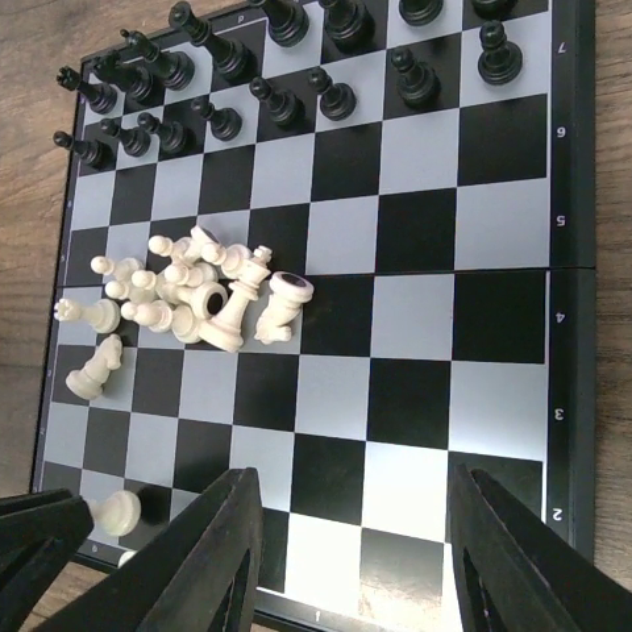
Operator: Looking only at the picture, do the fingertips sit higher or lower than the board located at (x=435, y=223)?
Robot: Lower.
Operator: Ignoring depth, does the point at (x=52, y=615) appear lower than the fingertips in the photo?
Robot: Yes.
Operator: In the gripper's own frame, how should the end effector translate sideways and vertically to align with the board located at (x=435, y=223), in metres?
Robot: Right: 0.030 metres, up: 0.021 metres.
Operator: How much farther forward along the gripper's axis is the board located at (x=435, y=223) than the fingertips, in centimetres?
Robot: 11.9 centimetres.
